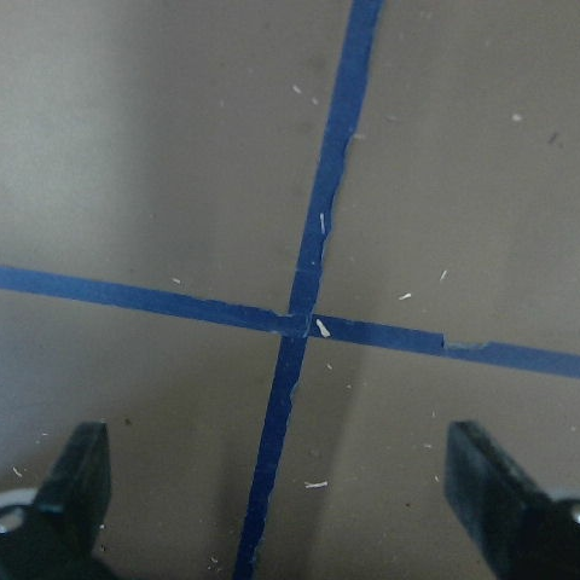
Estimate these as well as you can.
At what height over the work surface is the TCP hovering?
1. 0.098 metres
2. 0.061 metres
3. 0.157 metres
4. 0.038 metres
2
